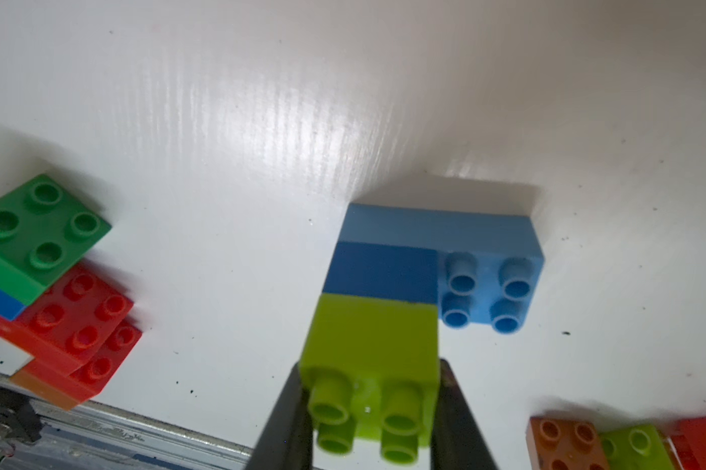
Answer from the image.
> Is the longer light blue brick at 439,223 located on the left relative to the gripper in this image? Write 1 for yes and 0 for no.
0
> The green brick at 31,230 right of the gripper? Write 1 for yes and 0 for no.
0
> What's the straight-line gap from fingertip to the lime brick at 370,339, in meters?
0.024 meters
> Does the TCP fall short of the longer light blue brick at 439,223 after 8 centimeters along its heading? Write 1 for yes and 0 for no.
0
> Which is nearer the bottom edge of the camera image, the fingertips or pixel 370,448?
pixel 370,448
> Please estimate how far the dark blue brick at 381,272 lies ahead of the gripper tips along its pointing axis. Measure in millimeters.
14 millimeters
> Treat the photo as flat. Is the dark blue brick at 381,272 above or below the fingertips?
above
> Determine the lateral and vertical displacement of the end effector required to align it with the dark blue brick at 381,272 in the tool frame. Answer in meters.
0.003 meters right, 0.026 meters up
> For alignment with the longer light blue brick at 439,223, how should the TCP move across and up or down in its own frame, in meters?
0.023 meters right, 0.029 meters up
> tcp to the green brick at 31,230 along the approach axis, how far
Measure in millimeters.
40 millimeters
